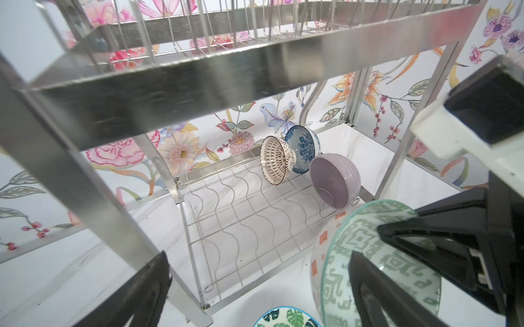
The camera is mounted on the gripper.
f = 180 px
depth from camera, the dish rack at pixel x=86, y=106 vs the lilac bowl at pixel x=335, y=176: closer
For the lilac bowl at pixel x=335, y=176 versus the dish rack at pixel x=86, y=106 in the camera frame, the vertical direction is down.
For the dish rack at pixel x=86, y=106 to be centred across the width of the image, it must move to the right.
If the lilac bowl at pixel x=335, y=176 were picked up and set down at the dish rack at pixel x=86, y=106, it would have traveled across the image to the left.
